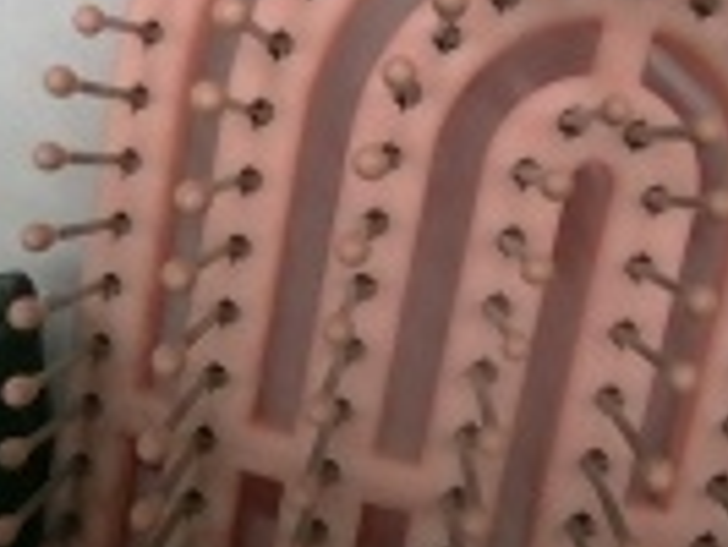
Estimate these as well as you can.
Q1. Range to the pink brush @ (577, 336) (millimetres)? Don't use digits.
A1. Eighty millimetres

Q2. I'd like the distance from the camera to the surface at (539, 90). I need it in millimetres. Don't use digits.
A2. Seventy-eight millimetres

Q3. depth from camera for the surface at (123, 478)
I need it in millimetres. Don't use digits.
A3. Eighty-two millimetres

Q4. Please compute the straight-line distance between the pink brush @ (577, 336) and the surface at (539, 90). I need it in millimetres. Don't use digits.
A4. Seventeen millimetres

Q5. Can you see whether the surface at (30, 183) or the surface at (725, 254) is farther from the camera?
A5. The surface at (30, 183)

Q6. What is the true 3D distance from the surface at (123, 478) to the surface at (588, 57) (millimetres)? Don't use digits.
A6. Forty-two millimetres

Q7. Give the depth of the surface at (577, 369) relative to the camera. I need it in millimetres. Don't use digits.
A7. Seventy-nine millimetres

